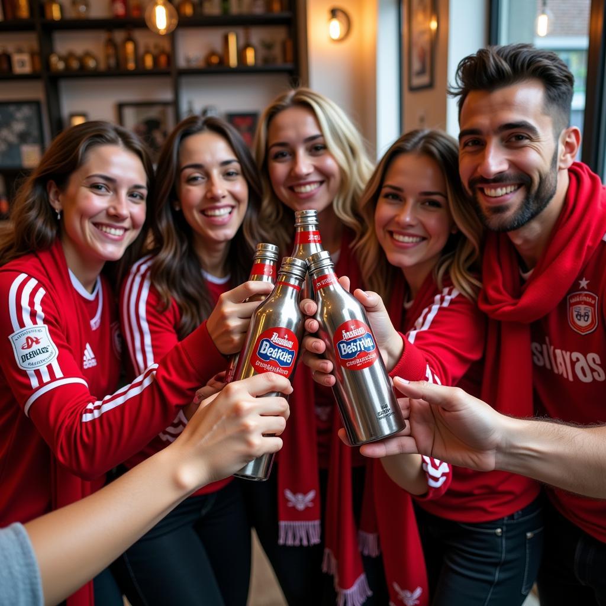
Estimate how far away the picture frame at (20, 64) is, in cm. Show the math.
Edges: (21, 51), (21, 74)
Physical size ≈ 20.0 cm
Size in pixels = 74 - 51 = 23 px
Focal length ≈ 530 px
Depth = focal length × physical size / size in pixels = 530 × 20.0 / 23 = 460.9 cm
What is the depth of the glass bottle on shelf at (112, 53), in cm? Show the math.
Edges: (110, 31), (112, 70)
Physical size ≈ 33.6 cm
Size in pixels = √((112 - 110)² + (70 - 31)²) = 39 px
Depth = focal length × physical size / size in pixels = 530 × 33.6 / 39 = 456.6 cm
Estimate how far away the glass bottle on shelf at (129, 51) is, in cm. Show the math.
Edges: (129, 31), (129, 70)
Physical size ≈ 33.9 cm
Size in pixels = 70 - 31 = 39 px
Depth = focal length × physical size / size in pixels = 530 × 33.9 / 39 = 460.7 cm
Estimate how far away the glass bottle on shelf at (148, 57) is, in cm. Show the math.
Edges: (148, 48), (148, 70)
Physical size ≈ 18.9 cm
Size in pixels = 70 - 48 = 22 px
Depth = focal length × physical size / size in pixels = 530 × 18.9 / 22 = 455.3 cm
